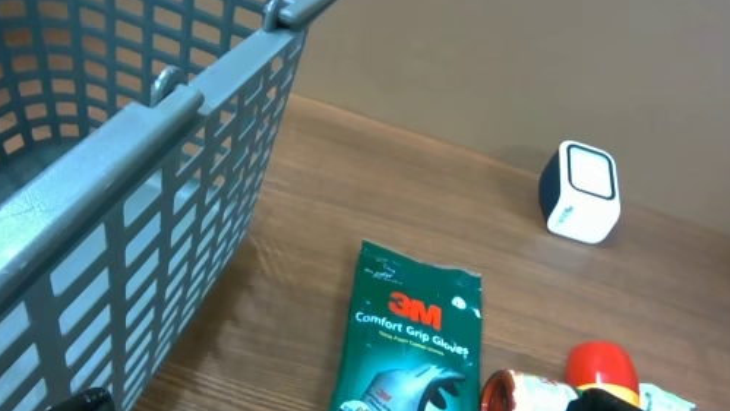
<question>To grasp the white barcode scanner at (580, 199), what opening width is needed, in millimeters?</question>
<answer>110 millimeters</answer>
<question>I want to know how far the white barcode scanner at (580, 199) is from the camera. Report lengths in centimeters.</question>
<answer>62.0 centimeters</answer>
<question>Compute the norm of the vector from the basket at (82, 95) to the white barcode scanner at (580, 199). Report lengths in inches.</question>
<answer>23.3 inches</answer>
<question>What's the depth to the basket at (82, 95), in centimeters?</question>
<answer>46.4 centimeters</answer>
